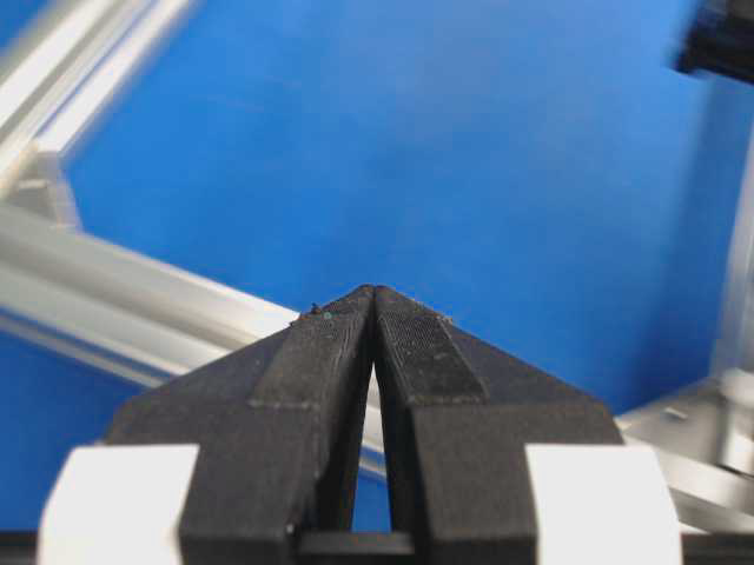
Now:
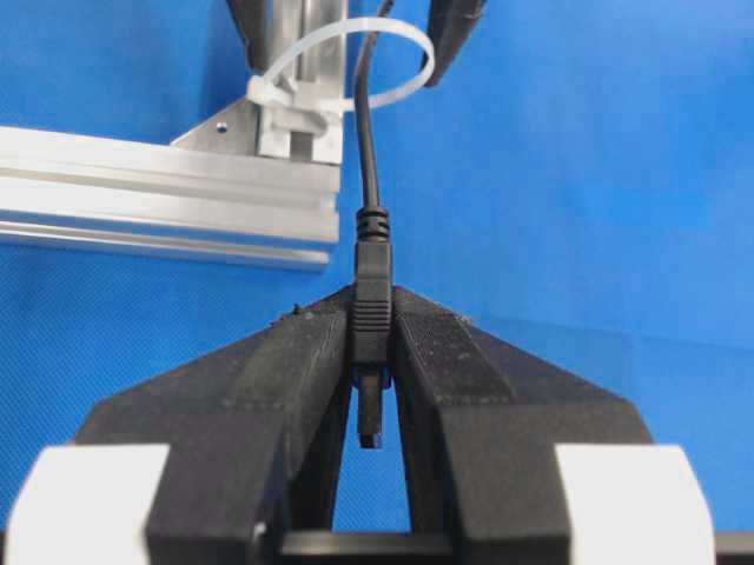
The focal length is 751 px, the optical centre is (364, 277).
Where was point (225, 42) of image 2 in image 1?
[666, 301]
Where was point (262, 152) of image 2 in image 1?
[728, 468]
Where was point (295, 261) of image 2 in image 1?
out of view
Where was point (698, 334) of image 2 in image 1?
out of view
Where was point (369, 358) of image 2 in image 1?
moved
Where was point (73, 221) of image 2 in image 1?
hidden
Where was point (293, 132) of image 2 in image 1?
out of view
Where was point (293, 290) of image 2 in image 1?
out of view
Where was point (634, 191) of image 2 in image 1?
out of view
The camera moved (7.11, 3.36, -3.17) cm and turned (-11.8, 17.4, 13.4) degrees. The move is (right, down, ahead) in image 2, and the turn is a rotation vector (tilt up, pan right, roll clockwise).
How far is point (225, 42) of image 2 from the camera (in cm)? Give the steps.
In image 1: (666, 301)
Lens distortion: small
Corrected for the turn = (666, 301) rotated by (11.8, -17.4, -13.4) degrees = (408, 107)
Shift in x = 408 - 225 = 183 px
Pixels from centre = 408 - 364 = 44 px
Depth = (focal length * move right - pixels from centre * move ahead) / shift = (751 * 7.11 - 44 * (-3.17)) / 183 = (5339.61 - (-139.48)) / 183 = 5479.09 / 183 = 29.9 cm
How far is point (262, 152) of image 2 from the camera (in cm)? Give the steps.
In image 1: (728, 468)
Lens distortion: small
Corrected for the turn = (728, 468) rotated by (11.8, -17.4, -13.4) degrees = (485, 246)
Shift in x = 485 - 262 = 223 px
Pixels from centre = 485 - 364 = 121 px
Depth = (focal length * move right - pixels from centre * move ahead) / shift = (751 * 7.11 - 121 * (-3.17)) / 223 = (5339.61 - (-383.57)) / 223 = 5723.18 / 223 = 25.7 cm
